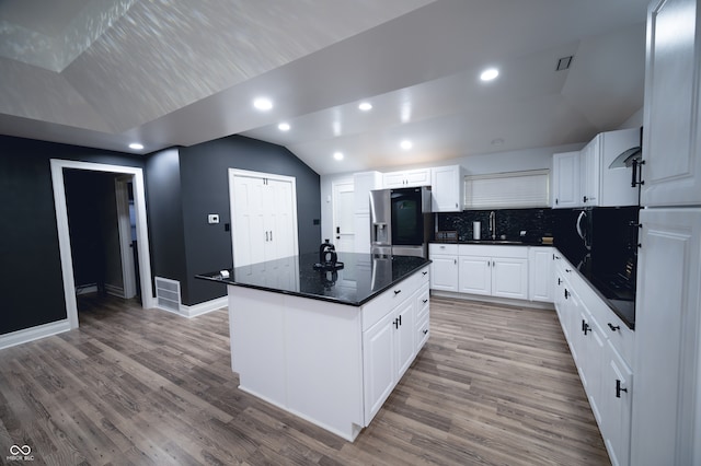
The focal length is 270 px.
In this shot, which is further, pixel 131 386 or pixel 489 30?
pixel 131 386

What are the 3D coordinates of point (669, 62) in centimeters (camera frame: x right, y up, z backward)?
(100, 53, -84)

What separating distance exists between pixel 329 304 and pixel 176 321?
3.13 metres

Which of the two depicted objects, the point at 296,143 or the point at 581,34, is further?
the point at 296,143

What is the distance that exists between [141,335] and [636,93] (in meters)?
5.77

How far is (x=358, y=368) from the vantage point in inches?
62.9

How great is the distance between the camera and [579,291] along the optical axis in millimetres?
2082

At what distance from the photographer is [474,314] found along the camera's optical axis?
3.65m

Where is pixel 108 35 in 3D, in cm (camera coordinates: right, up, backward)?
(-177, 145, -197)

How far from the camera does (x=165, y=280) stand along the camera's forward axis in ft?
13.4

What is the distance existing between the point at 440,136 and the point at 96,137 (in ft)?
14.9

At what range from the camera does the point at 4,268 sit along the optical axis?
3.09 metres

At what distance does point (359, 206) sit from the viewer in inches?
199

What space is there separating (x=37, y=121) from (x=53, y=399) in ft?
8.45

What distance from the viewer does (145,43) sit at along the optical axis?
1.96 m

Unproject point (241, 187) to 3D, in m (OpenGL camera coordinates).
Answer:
(-1.80, 0.75, -4.43)

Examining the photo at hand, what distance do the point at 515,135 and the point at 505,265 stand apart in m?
1.89

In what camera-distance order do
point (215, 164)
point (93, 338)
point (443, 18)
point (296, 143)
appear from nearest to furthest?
1. point (443, 18)
2. point (93, 338)
3. point (215, 164)
4. point (296, 143)

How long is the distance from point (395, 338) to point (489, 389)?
0.85m

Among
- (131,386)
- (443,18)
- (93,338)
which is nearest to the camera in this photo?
(443,18)

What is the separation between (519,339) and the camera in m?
2.89

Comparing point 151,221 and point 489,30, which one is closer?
point 489,30

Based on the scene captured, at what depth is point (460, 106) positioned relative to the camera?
3.25 meters
